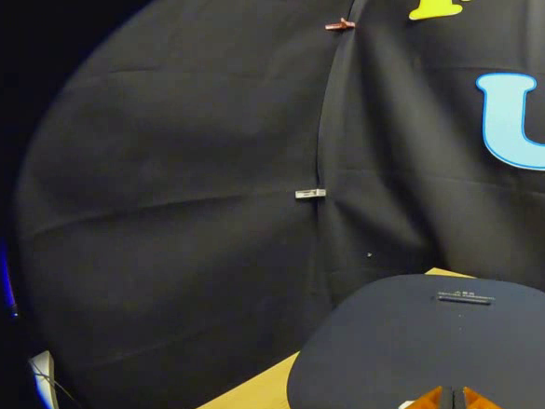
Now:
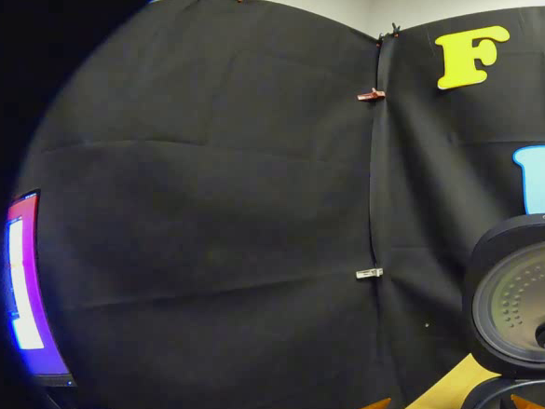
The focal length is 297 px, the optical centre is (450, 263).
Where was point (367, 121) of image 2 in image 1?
[330, 48]
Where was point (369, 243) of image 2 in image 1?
[314, 163]
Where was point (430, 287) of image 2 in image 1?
[376, 214]
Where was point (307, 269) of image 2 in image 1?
[243, 189]
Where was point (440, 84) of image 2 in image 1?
[412, 15]
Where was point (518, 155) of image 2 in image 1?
[482, 80]
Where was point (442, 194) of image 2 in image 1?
[396, 116]
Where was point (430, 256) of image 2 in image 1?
[376, 182]
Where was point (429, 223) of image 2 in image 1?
[378, 147]
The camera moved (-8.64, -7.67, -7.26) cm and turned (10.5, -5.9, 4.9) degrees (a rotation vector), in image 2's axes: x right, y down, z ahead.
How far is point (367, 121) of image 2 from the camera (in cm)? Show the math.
Match in image 1: (330, 48)
Lens distortion: too large to triangulate
Depth ≈ 93.9 cm
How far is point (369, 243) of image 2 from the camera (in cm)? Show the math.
Match in image 1: (314, 163)
Lens distortion: too large to triangulate
Depth ≈ 99.5 cm
